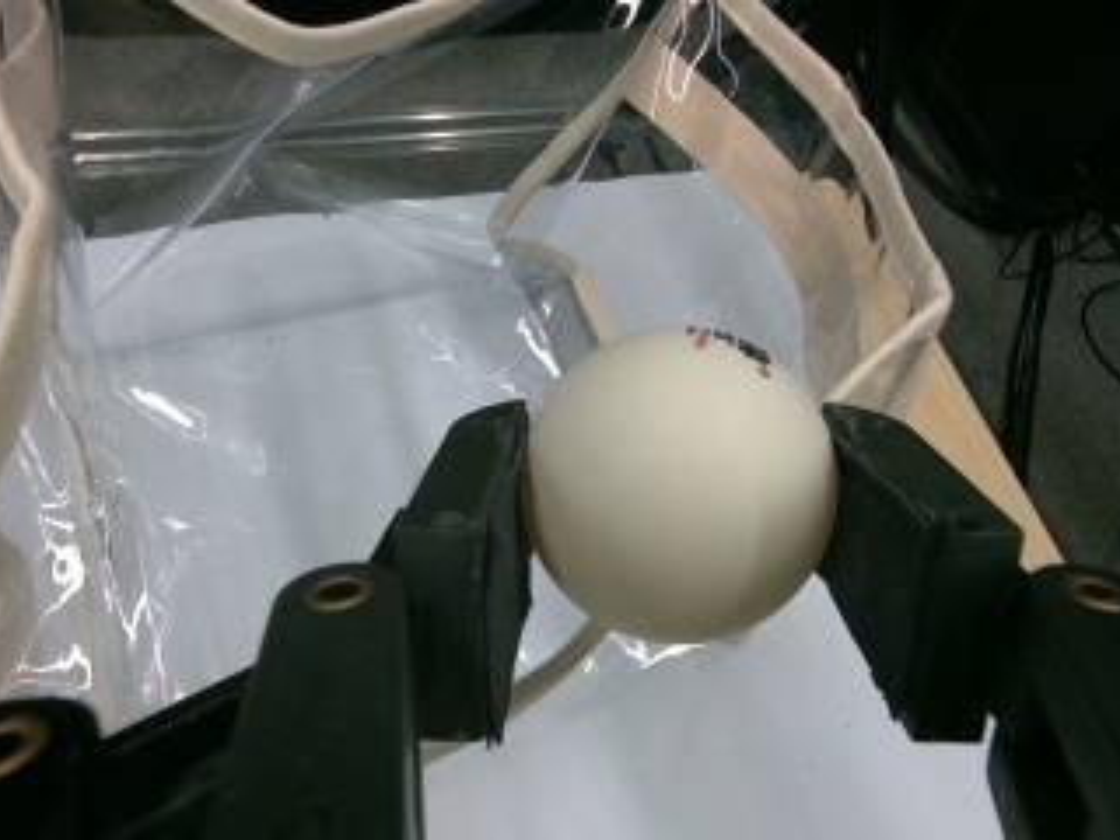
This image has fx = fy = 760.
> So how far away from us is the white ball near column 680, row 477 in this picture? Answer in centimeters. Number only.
8.2
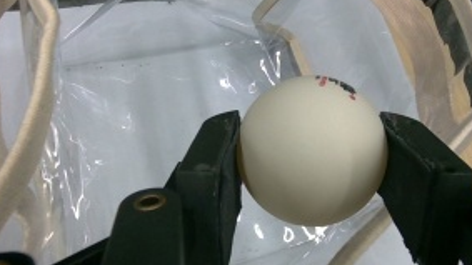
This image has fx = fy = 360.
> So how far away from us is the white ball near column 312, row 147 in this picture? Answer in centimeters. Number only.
8.2
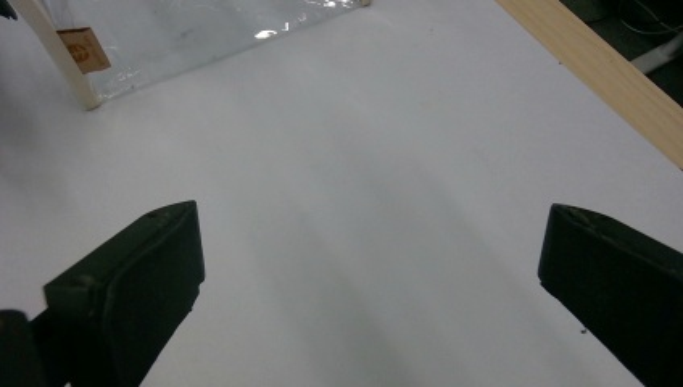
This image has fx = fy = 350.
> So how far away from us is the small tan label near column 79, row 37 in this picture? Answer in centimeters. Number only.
20.8
